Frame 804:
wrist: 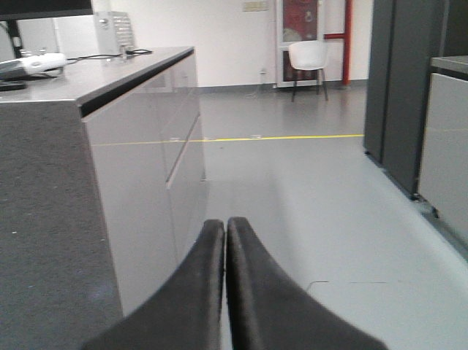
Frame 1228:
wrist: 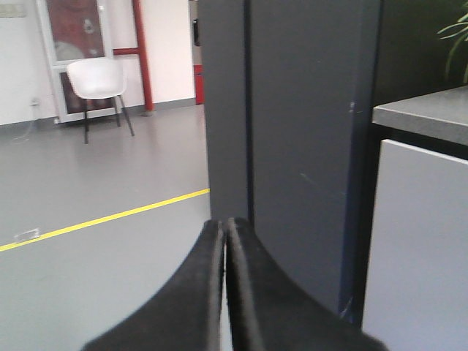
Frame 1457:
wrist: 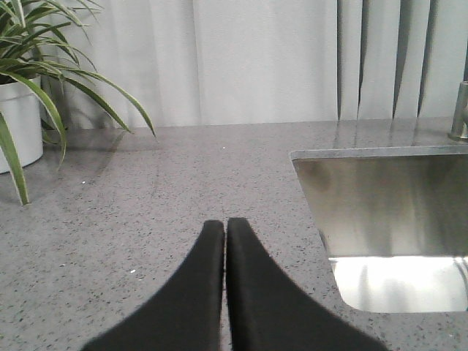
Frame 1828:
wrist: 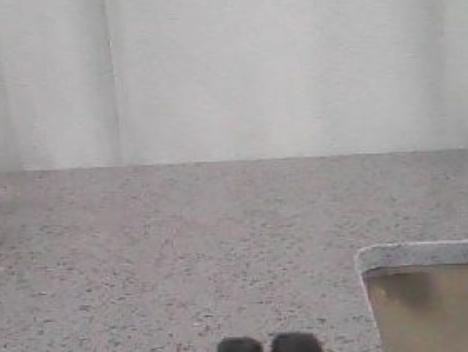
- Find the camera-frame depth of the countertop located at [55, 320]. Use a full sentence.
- The countertop located at [55, 320] sits 0.40 meters from the camera.
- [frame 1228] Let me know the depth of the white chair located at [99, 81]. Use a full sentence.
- The z-distance from the camera to the white chair located at [99, 81] is 3.57 meters.
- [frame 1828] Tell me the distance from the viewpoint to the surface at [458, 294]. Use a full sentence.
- The distance from the camera to the surface at [458, 294] comes out to 0.44 meters.
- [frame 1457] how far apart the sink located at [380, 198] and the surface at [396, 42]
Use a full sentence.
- The actual distance between the sink located at [380, 198] and the surface at [396, 42] is close to 0.31 meters.
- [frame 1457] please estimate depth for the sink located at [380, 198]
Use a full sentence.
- Measured from the camera, the sink located at [380, 198] is 0.56 meters away.
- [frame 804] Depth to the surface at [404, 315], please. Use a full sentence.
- Along the camera's viewing axis, the surface at [404, 315] is 1.28 meters out.
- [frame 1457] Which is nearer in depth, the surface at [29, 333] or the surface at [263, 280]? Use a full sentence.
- Between the surface at [263, 280] and the surface at [29, 333], the nearer to the camera turns out to be the surface at [263, 280].
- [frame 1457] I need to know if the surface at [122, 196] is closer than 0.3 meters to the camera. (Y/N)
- N.
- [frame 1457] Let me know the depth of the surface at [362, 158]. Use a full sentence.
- The estimated depth of the surface at [362, 158] from the camera is 0.55 meters.
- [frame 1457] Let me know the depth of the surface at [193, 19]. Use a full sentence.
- The distance between the lens and the surface at [193, 19] is 0.67 meters.
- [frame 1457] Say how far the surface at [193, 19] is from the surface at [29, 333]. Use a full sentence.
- The surface at [193, 19] and the surface at [29, 333] are 0.57 meters apart.
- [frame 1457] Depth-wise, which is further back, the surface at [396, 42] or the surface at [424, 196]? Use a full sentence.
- Of the surface at [396, 42] and the surface at [424, 196], the camera is farther from the surface at [396, 42].
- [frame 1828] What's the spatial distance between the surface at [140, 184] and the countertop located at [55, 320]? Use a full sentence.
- Between the surface at [140, 184] and the countertop located at [55, 320], the distance is 0.20 meters.
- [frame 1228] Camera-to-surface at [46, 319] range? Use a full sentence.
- The photo places the surface at [46, 319] at a depth of 1.34 meters.
